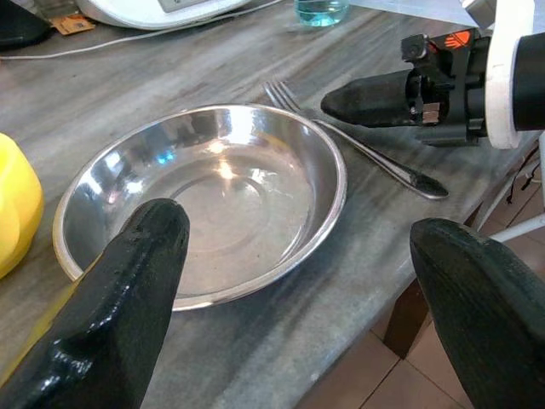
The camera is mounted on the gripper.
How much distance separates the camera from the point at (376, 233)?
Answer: That's 18.9 centimetres.
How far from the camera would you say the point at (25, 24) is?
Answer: 46.4 centimetres, roughly.
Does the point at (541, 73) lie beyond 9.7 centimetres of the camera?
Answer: yes
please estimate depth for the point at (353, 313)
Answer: That's 15.9 centimetres.
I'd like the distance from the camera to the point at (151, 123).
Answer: Estimated at 23.7 centimetres.
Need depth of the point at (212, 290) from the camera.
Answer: Maybe 17.1 centimetres.
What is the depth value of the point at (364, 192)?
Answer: Roughly 21.1 centimetres from the viewpoint.
